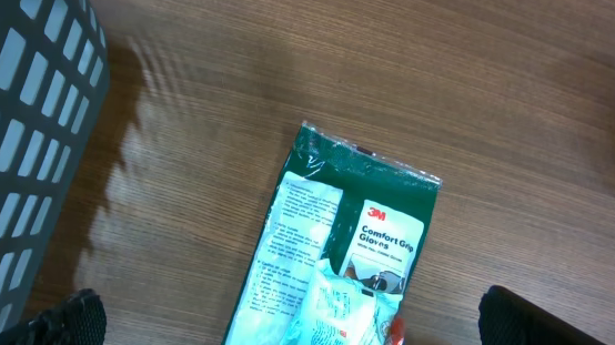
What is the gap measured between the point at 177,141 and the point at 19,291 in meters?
0.153

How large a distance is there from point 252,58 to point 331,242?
6.99 inches

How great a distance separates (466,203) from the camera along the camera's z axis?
339 millimetres

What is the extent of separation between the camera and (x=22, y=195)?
7.80 inches

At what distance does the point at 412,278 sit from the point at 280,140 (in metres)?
0.169

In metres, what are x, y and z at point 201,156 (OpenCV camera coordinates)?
(-0.091, -0.013, 0.305)

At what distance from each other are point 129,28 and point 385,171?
0.259m

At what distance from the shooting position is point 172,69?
31.2 centimetres

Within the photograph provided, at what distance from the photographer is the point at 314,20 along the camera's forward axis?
13.45 inches

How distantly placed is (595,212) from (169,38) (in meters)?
0.437

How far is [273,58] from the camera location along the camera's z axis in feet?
1.081

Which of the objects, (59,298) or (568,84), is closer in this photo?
(59,298)

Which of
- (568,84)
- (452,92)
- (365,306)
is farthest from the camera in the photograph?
(568,84)

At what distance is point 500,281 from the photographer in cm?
33.3

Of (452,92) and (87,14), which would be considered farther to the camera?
(452,92)

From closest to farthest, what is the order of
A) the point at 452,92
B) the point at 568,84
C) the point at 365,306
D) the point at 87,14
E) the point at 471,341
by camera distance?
the point at 87,14, the point at 365,306, the point at 471,341, the point at 452,92, the point at 568,84

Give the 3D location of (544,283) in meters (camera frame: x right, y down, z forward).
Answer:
(0.221, 0.104, 0.340)

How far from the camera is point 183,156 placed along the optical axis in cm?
30.2

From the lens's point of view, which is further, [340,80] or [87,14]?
[340,80]

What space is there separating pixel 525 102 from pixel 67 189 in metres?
0.423

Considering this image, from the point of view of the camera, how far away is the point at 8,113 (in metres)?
0.164

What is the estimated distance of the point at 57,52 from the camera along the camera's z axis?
194 millimetres

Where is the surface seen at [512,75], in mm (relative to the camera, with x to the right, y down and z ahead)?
(204, -96, 368)
